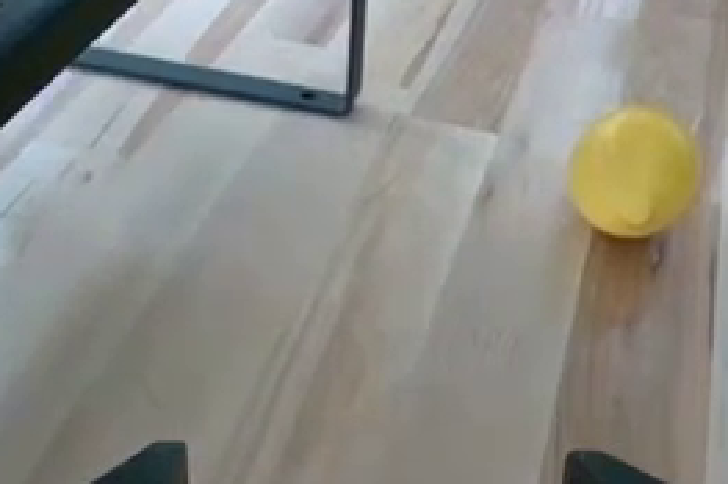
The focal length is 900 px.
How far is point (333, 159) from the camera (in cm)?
35.4
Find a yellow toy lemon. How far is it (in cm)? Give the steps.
Pixel: (632, 186)
Endpoints: (571, 171), (696, 171)
Size in the image = 696 - 571 = 125 px
Real size ≈ 4.1 cm
Depth = focal length · real size / size in the image = 900 · 4.1 / 125 = 29.5 cm
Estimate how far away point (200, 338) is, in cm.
28.8
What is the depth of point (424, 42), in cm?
41.9
